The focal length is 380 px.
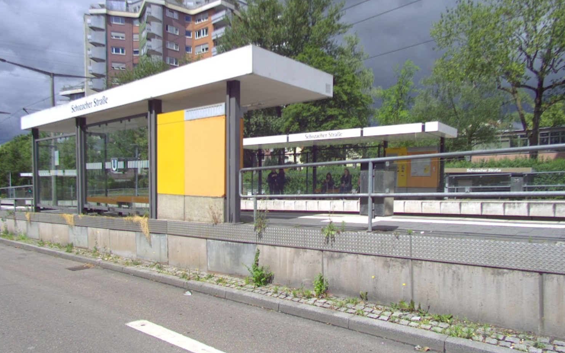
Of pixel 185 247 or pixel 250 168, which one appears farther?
pixel 185 247

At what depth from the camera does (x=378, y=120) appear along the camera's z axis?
62.7 meters

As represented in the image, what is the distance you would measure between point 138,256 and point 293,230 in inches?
165

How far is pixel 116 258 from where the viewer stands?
27.0 feet

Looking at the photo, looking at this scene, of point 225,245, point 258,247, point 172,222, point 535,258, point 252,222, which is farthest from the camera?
point 172,222

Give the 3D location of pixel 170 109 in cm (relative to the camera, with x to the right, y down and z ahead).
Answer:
(-262, -153, 884)

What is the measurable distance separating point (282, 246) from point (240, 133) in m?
2.03

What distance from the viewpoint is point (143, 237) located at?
7.77 metres

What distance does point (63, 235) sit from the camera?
1052 centimetres

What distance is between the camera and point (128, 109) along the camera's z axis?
881cm

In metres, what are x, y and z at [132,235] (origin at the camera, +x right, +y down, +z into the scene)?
(-3.30, 1.27, 8.14)

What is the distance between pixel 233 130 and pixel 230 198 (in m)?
1.08

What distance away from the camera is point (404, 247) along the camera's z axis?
4351mm

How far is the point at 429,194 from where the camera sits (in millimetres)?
4329

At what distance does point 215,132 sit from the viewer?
21.2 feet

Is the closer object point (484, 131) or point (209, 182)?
point (209, 182)

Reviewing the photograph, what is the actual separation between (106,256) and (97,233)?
0.88 metres

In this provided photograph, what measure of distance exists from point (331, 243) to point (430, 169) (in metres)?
11.2

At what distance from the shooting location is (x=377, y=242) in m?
4.53

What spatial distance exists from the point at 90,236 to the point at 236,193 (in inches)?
211

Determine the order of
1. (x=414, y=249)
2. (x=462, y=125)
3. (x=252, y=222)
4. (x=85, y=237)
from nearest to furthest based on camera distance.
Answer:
(x=414, y=249) < (x=252, y=222) < (x=85, y=237) < (x=462, y=125)

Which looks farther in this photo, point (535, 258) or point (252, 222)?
point (252, 222)

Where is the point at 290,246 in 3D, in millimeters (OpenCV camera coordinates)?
(106, 962, 5343)
